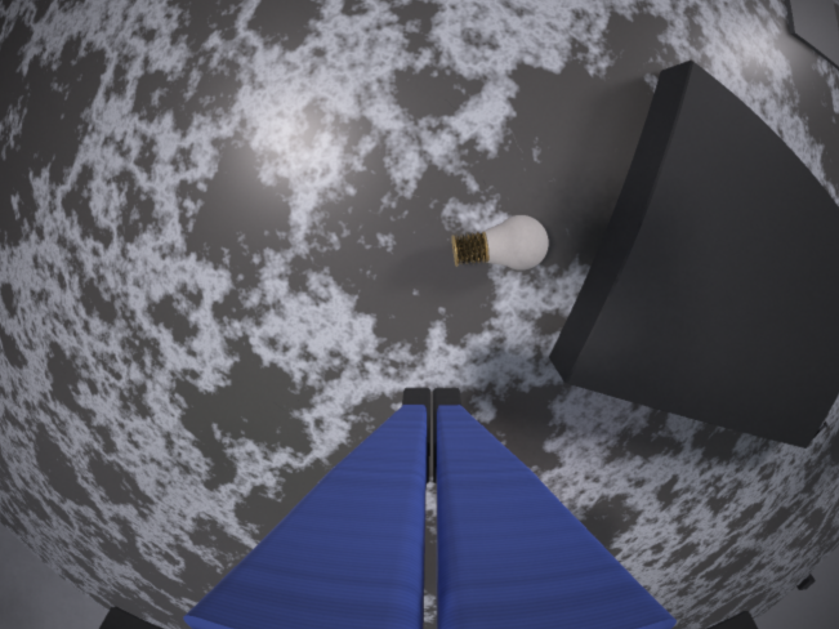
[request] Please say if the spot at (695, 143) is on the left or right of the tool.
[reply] right
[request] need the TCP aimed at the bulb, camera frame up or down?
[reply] up
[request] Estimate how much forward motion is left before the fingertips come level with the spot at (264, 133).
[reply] 2 inches
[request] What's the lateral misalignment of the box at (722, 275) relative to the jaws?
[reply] right 5 inches
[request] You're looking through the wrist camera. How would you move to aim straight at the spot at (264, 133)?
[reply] left 3 inches, then up 3 inches
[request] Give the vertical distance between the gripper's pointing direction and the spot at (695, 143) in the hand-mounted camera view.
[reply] up 3 inches
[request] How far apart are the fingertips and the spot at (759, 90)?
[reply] 8 inches
